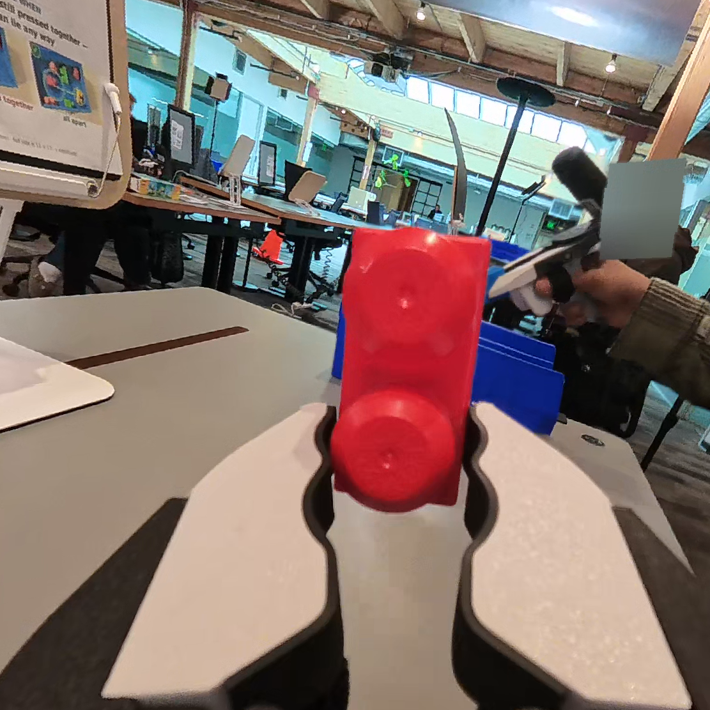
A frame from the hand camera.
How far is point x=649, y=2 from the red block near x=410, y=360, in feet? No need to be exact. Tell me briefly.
Around 16 ft.
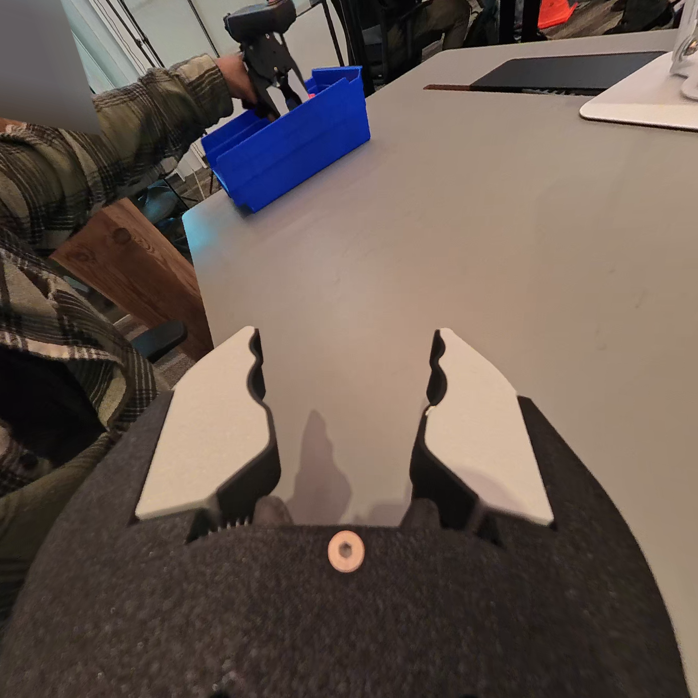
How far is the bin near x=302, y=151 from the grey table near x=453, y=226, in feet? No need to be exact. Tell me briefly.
Around 1 ft.
